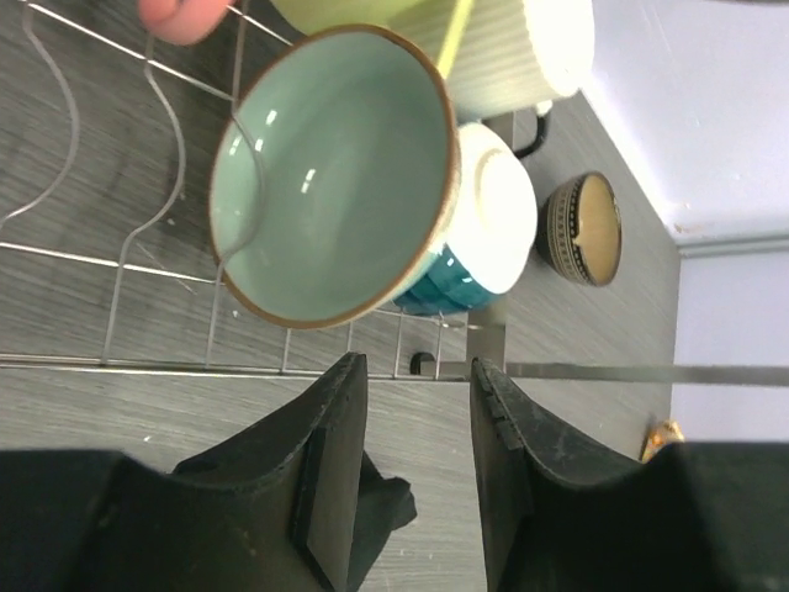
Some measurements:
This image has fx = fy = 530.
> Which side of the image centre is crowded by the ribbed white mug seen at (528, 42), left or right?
right
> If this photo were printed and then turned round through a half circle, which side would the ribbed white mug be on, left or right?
left
